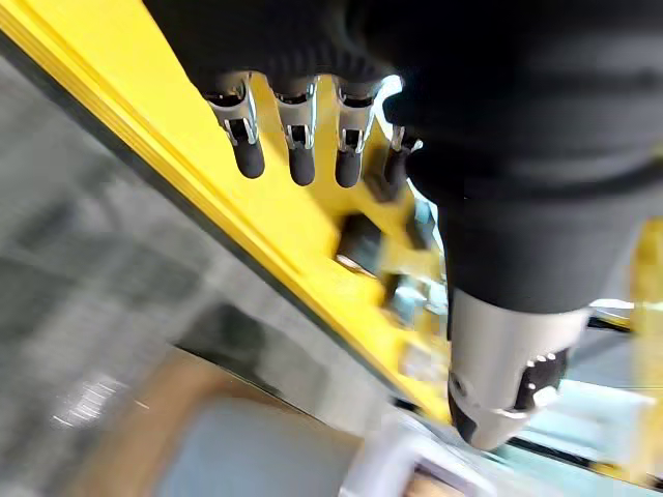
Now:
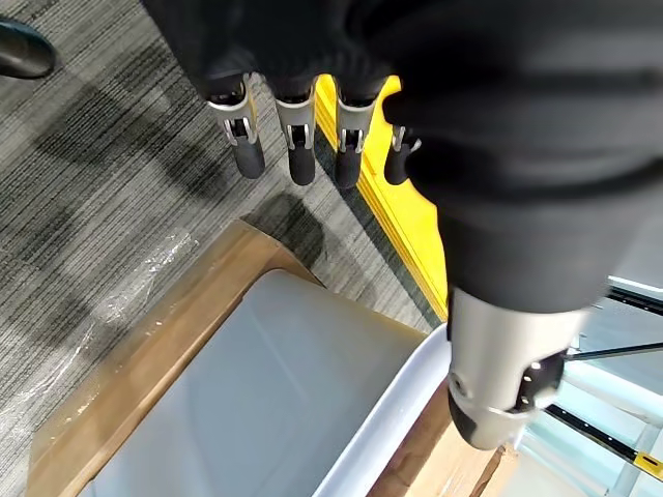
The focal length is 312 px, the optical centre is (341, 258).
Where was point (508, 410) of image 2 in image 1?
on the gripper
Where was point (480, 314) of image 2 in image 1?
on the gripper
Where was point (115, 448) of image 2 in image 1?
out of view
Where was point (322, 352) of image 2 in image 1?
out of view
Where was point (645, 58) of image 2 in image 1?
on the gripper
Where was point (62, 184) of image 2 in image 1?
out of view
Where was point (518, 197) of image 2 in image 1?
on the gripper
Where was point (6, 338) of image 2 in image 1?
out of view
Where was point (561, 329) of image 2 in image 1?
on the gripper
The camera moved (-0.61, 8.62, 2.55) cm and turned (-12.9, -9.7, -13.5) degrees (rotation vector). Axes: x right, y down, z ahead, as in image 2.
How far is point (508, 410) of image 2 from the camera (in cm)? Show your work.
Match in image 1: it moves with the camera, so can't triangulate
Depth by eye ~ 7.3 cm
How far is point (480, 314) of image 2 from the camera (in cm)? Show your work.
Match in image 1: it moves with the camera, so can't triangulate
Depth by eye ~ 6.4 cm
